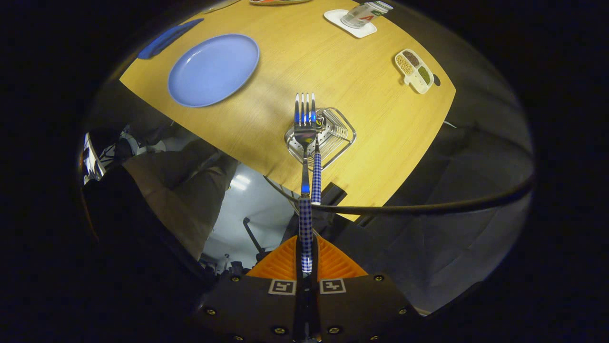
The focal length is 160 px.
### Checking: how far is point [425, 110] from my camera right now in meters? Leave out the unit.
0.327

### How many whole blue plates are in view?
One whole blue plate.

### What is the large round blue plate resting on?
The blue plate is on the wooden table.

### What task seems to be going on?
The gripper seems to be moving a fork at a table, perhaps to set it.

